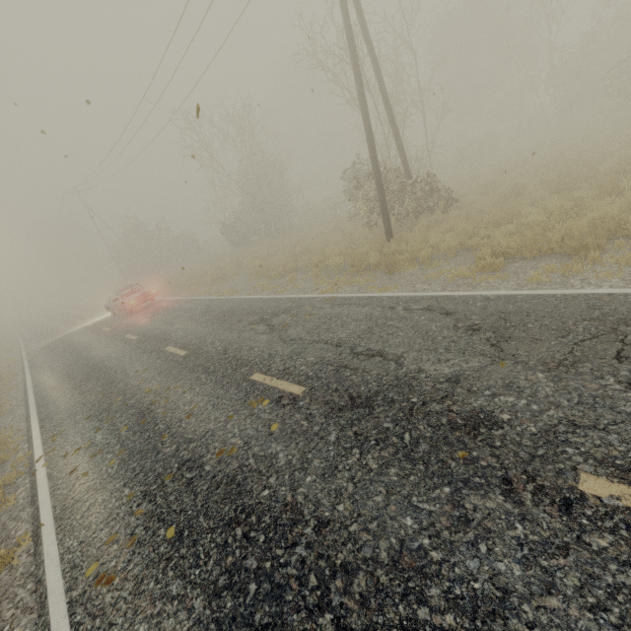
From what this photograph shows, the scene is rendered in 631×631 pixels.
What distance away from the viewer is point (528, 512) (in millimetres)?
2527

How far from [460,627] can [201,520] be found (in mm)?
2791

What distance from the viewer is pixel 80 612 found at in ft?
10.7

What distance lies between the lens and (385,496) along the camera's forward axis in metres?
3.08

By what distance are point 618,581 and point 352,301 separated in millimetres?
6455

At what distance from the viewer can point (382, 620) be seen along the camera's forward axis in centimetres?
229

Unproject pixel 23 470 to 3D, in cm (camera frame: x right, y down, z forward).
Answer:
(-621, 330, 670)

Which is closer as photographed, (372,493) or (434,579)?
(434,579)

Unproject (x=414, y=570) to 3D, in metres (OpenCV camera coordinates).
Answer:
(0.78, 2.00, 2.47)

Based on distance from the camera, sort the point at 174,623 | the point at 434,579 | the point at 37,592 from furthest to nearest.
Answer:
the point at 37,592, the point at 174,623, the point at 434,579

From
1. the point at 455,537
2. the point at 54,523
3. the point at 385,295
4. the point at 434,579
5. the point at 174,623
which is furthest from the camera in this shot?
the point at 385,295

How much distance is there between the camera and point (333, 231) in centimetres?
1841

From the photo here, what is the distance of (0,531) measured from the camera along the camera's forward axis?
17.1 ft

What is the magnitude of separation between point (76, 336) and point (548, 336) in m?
21.6

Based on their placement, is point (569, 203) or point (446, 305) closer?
point (446, 305)

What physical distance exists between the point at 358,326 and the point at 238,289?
30.2ft

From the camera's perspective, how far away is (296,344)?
679 centimetres

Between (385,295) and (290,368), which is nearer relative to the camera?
(290,368)

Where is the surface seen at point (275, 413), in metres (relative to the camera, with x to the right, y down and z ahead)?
(-0.62, 1.52, 4.88)

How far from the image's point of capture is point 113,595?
3.29 metres

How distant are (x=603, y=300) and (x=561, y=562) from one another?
13.1 ft

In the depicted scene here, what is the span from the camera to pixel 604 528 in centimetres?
227

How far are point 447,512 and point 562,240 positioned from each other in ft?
22.7
